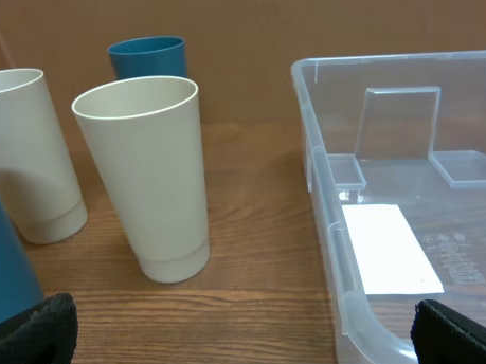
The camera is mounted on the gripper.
Q1. Would pushing the blue cup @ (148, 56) toward the gripper mean moving it leftward in the camera's view? Return JSON.
A1. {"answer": "no"}

Q2. Is the claim 'the container @ (417, 127) is not on the left side of the photo' correct? Return JSON.
A2. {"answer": "yes"}

Q3. Would the blue cup have to move rightward in the picture to reach its centre? Return JSON.
A3. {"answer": "yes"}

Q4. Would the container @ (417, 127) be cut away before the middle if you cropped the photo bit by bit from its right side? Return JSON.
A4. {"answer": "yes"}

